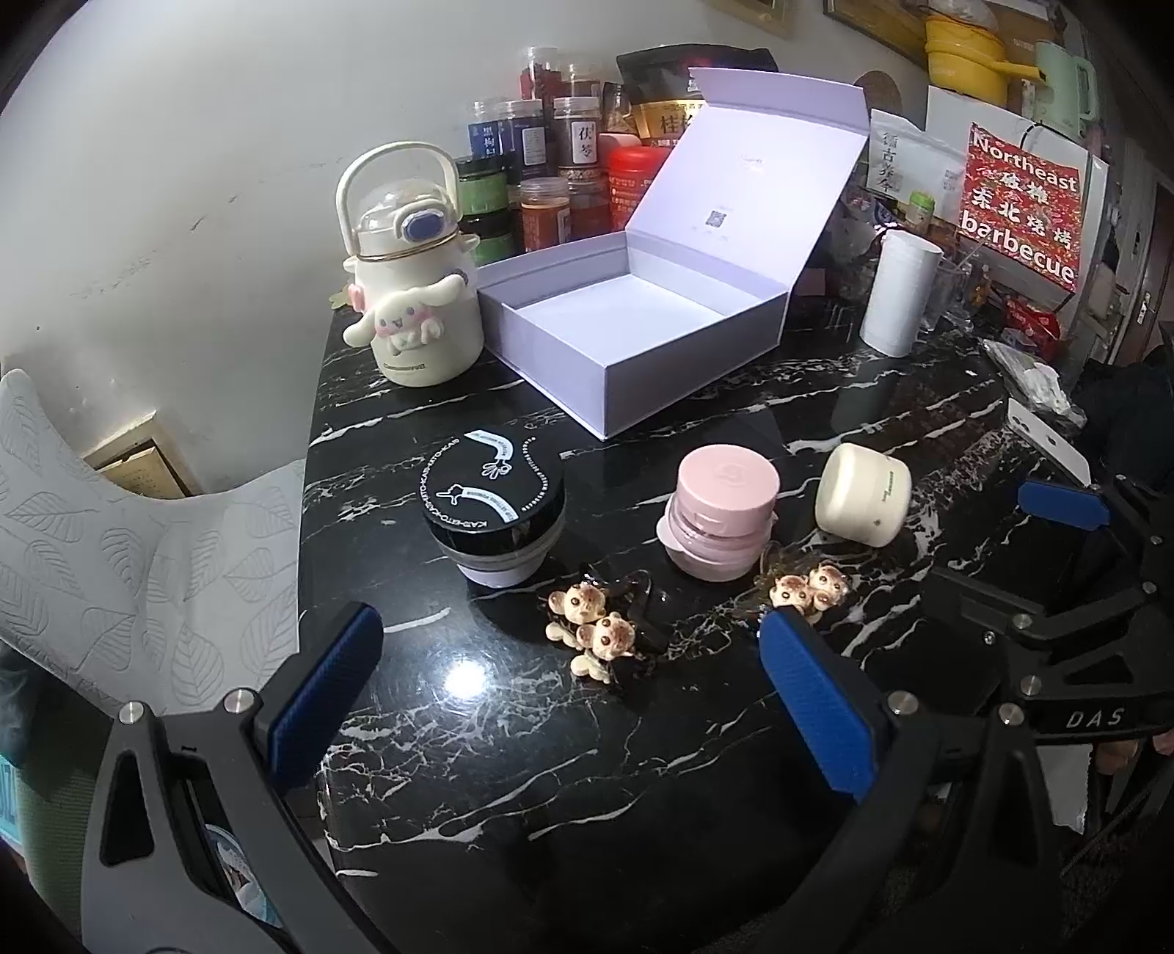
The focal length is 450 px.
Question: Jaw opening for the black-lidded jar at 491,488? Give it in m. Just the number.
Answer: 0.059

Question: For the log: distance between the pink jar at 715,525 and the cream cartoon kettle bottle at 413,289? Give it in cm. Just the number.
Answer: 24.5

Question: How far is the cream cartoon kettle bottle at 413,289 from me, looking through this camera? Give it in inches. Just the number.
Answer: 11.1

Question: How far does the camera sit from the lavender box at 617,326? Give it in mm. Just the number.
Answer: 416

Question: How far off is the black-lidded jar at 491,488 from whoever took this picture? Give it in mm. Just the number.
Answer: 191

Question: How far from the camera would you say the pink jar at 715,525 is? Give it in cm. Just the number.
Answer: 19.8

